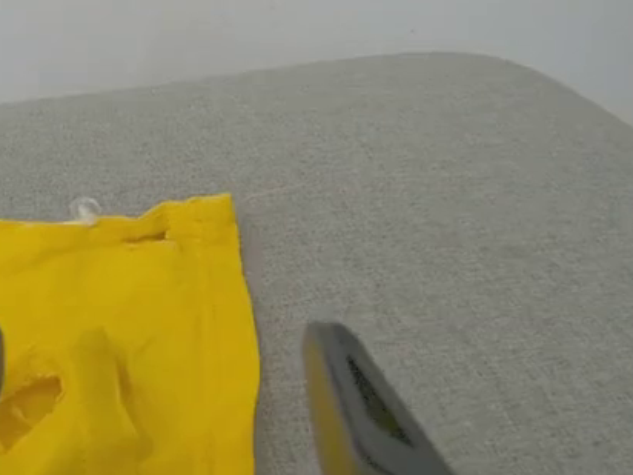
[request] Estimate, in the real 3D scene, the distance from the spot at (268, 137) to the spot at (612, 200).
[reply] Approximately 151 mm.
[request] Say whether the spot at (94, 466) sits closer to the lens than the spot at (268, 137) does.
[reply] Yep.
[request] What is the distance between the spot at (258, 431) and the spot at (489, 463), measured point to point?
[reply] Best guess: 64 mm.
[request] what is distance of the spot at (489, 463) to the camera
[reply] 222 mm or so.
